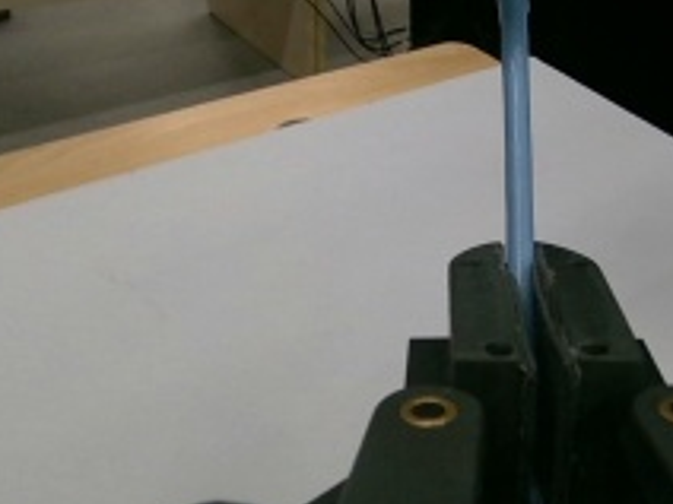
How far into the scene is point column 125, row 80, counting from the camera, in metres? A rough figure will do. approx. 1.81 metres
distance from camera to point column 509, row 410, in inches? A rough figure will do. approx. 3 inches
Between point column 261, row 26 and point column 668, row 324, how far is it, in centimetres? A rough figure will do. approx. 171 centimetres
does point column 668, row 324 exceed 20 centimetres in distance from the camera yes
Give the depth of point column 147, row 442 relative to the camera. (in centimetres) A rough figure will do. approx. 33 centimetres
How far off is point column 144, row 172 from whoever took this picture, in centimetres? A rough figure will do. approx. 50 centimetres
